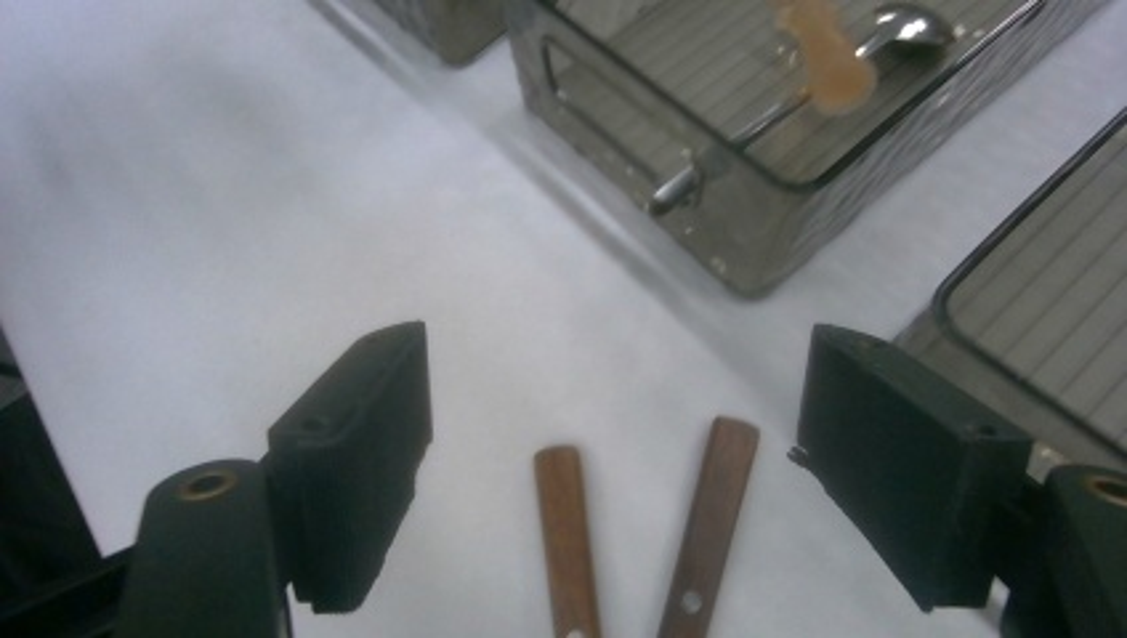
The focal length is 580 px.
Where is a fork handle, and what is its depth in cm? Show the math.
Position in the image: (705, 522)
Edges: (688, 525), (732, 537)
Size in the image = sqrt((732 - 688)**2 + (537 - 525)**2) = 46 px
Actual size ~ 1.4 cm
Depth = focal length * actual size / size in the image = 580 * 1.4 / 46 = 17.7 cm
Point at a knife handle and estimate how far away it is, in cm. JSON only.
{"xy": [567, 540], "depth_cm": 19.0}
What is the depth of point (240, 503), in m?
0.062
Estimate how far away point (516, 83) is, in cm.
28.6
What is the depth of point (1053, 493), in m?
0.062
